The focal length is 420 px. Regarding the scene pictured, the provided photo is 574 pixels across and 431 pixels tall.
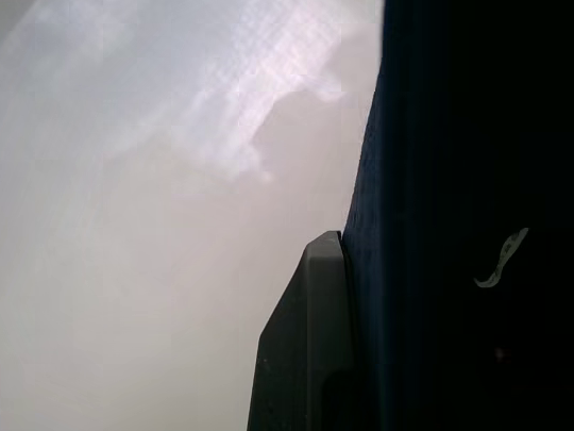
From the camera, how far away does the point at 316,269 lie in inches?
3.01

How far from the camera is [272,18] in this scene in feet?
1.08

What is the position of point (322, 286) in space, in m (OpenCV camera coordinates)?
(0.006, 0.012, 0.073)

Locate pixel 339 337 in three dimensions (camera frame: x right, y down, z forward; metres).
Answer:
(0.008, 0.019, 0.065)

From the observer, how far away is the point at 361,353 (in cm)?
6.3

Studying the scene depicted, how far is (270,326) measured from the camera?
7.8cm

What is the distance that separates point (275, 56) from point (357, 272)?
290 mm

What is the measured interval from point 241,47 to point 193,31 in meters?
0.04

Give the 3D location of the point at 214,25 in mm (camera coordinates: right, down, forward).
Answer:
(-57, -151, 333)

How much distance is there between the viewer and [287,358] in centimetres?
6.6

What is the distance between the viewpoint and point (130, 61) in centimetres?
34.0

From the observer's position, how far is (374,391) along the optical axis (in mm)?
61

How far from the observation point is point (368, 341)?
0.06 meters

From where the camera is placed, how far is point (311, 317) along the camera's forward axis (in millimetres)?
68
